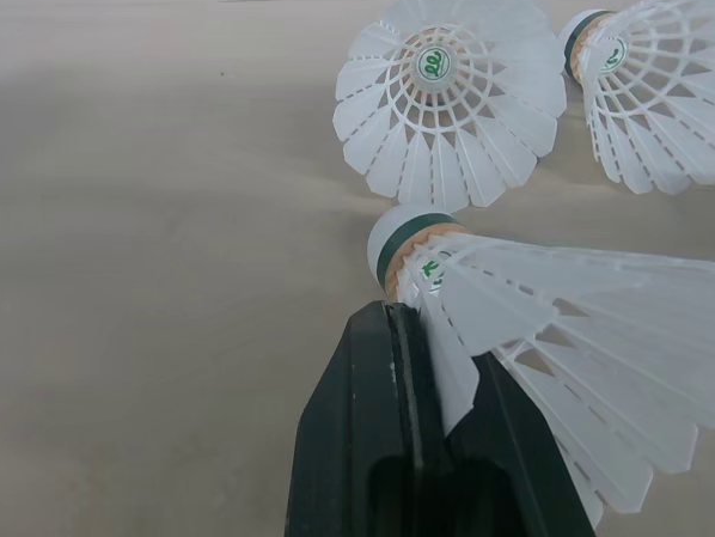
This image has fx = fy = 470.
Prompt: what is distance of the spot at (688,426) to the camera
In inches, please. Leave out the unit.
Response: 3.5

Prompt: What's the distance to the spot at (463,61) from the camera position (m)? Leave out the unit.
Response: 0.155

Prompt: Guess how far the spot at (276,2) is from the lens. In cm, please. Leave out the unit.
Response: 26.0

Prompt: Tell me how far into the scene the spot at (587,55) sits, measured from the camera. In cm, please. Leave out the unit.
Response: 16.9

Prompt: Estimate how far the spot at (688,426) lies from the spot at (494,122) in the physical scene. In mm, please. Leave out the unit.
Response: 106

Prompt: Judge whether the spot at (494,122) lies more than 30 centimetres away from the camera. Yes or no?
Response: No.

